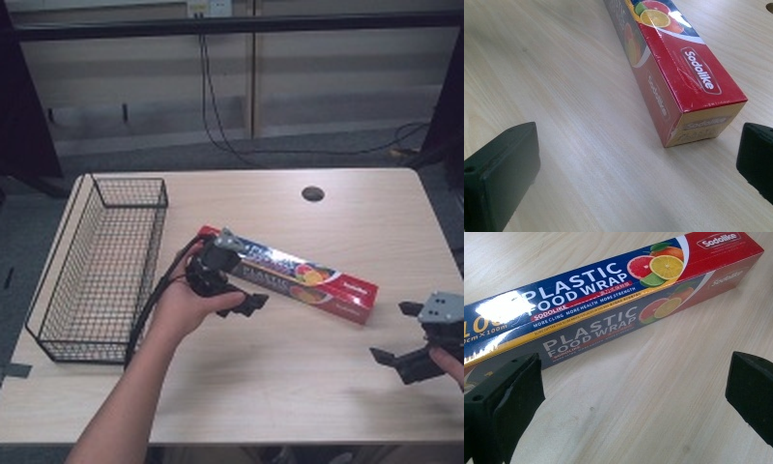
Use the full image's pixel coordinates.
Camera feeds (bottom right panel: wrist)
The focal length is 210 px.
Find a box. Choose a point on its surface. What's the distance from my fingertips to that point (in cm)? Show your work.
Where the fingertips would meet: pixel (632, 360), depth ~ 11.2 cm
Box: pixel (592, 305), depth ~ 16.1 cm
Forward = object depth - fingertip depth = 16.1 - 11.2 = 4.9 cm
Right of the fingertips ~ -2.6 cm
Down from the fingertips ~ -3.9 cm
Distance = sqrt(forward**2 + right**2 + down**2) = sqrt(4.9**2 + (-2.6)**2 + (-3.9)**2) = 6.8 cm
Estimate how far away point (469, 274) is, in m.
0.232
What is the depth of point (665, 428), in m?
0.173
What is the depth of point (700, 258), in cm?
19.0
